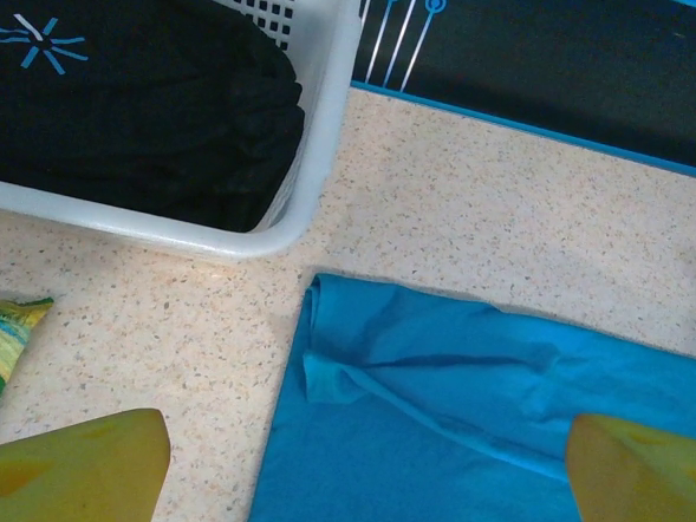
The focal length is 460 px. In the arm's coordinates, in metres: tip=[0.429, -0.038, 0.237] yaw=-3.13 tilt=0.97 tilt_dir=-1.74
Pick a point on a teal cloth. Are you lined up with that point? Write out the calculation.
Teal cloth: at (425, 410)
Spot straight below the gripper: (277, 479)
Error right in the image ≈ 0.099 m
Error up in the image ≈ 0.046 m
Image right, in the arm's axes = (cos(yaw), sin(yaw)) = (cos(-3.13), sin(-3.13)) = (-1.000, -0.012)
Image up, in the arm's axes = (-sin(yaw), cos(yaw)) = (0.012, -1.000)
Move = error right × image right + error up × image up = 0.099 × (-1.000, -0.012) + 0.046 × (0.012, -1.000) = (-0.098, -0.047) m
New position = tip + move = (0.429, -0.038) + (-0.098, -0.047) = (0.331, -0.085) m
Length of the move = √((-0.098)² + (-0.047)²) = 0.109 m
Lined up (within 0.02 m)? 0.109 ≥ 0.02, so no
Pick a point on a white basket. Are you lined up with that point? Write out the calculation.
White basket: at (313, 20)
Spot straight below the gripper: (277, 479)
Error right in the image ≈ -0.007 m, after correcting for the viewing angle (in raw pixels, the point is right of the landing spot)
Error up in the image ≈ 0.327 m
Image right, in the arm's axes = (cos(yaw), sin(yaw)) = (cos(-3.13), sin(-3.13)) = (-1.000, -0.012)
Image up, in the arm's axes = (-sin(yaw), cos(yaw)) = (0.012, -1.000)
Move = error right × image right + error up × image up = -0.007 × (-1.000, -0.012) + 0.327 × (0.012, -1.000) = (0.011, -0.327) m
New position = tip + move = (0.429, -0.038) + (0.011, -0.327) = (0.440, -0.365) m
Length of the move = √(0.011² + (-0.327)²) = 0.327 m
Lined up (within 0.02 m)? 0.327 ≥ 0.02, so no
